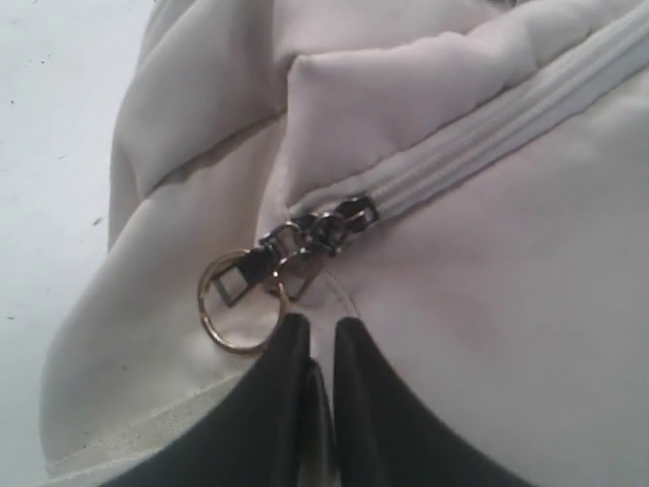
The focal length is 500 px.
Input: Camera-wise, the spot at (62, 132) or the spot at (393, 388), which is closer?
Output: the spot at (393, 388)
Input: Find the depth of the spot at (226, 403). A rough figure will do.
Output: 79 mm
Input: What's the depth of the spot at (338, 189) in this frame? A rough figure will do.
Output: 146 mm
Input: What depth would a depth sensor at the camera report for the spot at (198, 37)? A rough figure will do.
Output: 151 mm
